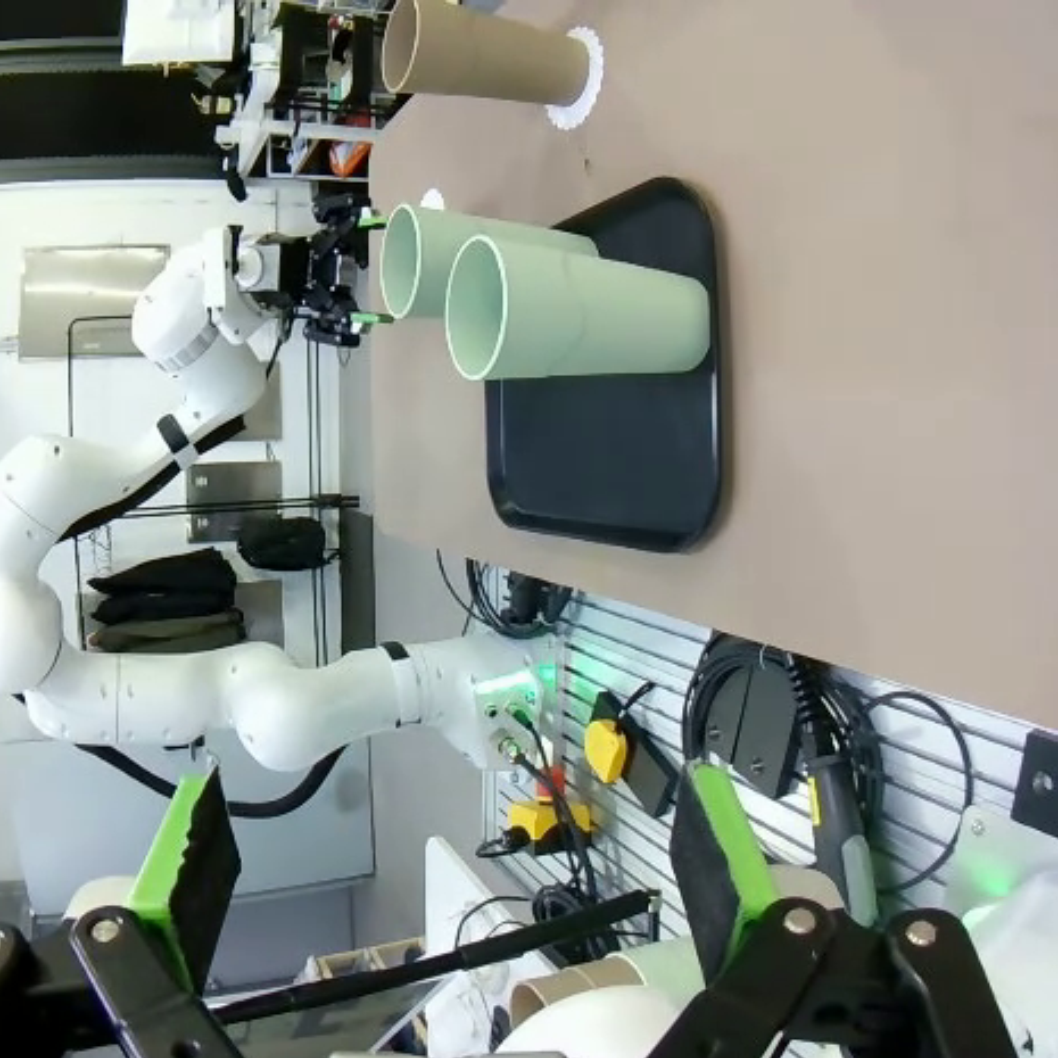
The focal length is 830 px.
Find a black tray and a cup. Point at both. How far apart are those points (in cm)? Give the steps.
Black tray: pixel (610, 460), depth ≈ 63.6 cm
Cup: pixel (533, 312), depth ≈ 44.5 cm
Difference in the image plane ≈ 10.2 cm
Depth difference = 63.6 − 44.5 = 19.1 cm
Straight-line distance = √(difference in the image plane² + depth difference²) = √(10.2² + 19.1²) = 21.7 cm
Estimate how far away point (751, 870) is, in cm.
10.8
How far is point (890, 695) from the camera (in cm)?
54.7
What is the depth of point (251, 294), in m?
0.777
